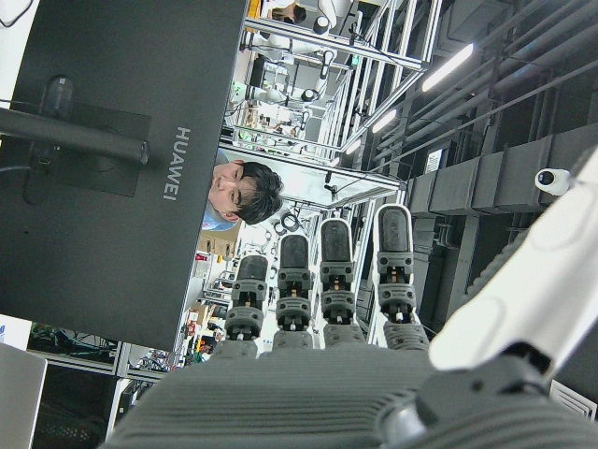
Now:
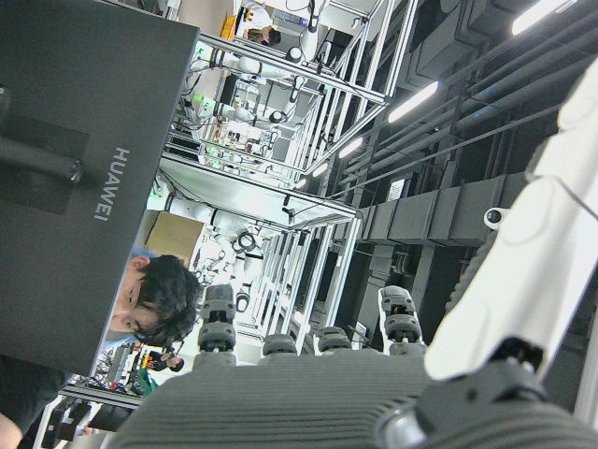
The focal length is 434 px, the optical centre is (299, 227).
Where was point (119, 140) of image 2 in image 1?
[179, 120]
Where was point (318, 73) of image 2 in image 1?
[350, 44]
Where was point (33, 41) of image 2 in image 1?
[88, 29]
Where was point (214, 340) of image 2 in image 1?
moved
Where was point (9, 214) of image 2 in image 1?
[83, 200]
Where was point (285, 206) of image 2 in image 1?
[327, 183]
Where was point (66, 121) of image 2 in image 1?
[128, 105]
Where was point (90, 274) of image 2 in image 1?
[163, 253]
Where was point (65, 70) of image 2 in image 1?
[122, 55]
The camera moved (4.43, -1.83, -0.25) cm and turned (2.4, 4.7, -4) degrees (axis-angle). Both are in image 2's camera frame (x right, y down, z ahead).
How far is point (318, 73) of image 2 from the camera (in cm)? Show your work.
Same point in image 1: (350, 44)
Lens distortion: small
With the camera's turn undone = (350, 44) rotated by (-2.4, -4.7, 4) degrees = (325, 69)
Disparity in x = 325 − 318 = 7 px, too small to triangulate
Estimated depth ≈ 216.6 cm
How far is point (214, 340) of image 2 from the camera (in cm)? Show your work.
Same point in image 1: it moved, so can't triangulate
Estimated depth ≈ 21.3 cm
